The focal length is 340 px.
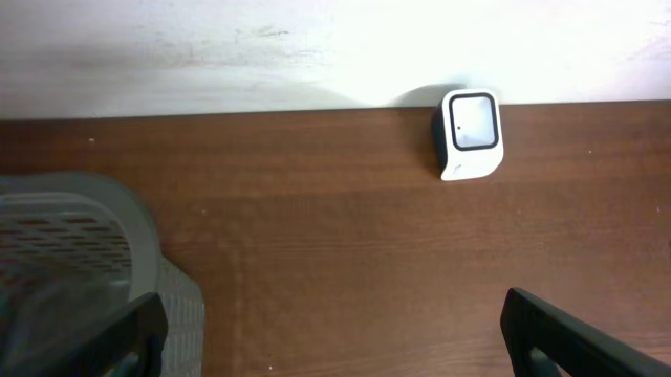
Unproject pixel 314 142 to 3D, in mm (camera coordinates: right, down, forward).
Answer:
(-38, -78, 575)

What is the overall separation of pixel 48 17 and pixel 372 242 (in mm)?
492

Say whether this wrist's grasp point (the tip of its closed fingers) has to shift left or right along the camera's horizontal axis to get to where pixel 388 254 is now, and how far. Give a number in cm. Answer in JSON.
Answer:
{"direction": "right", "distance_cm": 7.9}

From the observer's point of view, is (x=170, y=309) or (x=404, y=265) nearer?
(x=170, y=309)

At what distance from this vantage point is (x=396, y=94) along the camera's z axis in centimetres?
57.6

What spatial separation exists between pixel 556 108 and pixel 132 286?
713 mm

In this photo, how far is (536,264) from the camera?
1.714 feet

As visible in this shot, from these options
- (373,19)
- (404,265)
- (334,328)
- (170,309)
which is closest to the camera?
(170,309)

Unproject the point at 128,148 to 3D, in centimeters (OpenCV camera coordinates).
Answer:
(-34.0, -6.7, 55.2)

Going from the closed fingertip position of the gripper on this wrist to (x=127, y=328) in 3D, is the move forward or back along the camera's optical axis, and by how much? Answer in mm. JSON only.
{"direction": "back", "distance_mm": 17}

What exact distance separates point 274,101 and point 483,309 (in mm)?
460

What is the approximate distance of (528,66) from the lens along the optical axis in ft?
1.726

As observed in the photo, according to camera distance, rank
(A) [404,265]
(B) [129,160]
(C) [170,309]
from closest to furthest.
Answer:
(C) [170,309] → (A) [404,265] → (B) [129,160]

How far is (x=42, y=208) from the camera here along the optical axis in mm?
245

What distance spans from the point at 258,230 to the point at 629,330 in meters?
0.568

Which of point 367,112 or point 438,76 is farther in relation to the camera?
point 367,112

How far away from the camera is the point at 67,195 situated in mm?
231

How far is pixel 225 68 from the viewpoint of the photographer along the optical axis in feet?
1.593

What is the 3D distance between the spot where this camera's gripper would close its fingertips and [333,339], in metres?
0.412

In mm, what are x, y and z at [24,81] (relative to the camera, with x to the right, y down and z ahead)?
(-444, -154, 480)

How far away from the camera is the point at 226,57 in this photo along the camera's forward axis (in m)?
0.463

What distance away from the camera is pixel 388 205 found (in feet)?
1.780

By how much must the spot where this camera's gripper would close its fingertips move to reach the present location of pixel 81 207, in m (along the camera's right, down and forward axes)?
(-0.183, -0.020, 0.147)

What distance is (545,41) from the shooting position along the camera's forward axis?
47.7 cm

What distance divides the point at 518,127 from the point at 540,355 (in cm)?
61.5

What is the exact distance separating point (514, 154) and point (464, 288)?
0.254 m

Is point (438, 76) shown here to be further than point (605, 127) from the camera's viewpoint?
No
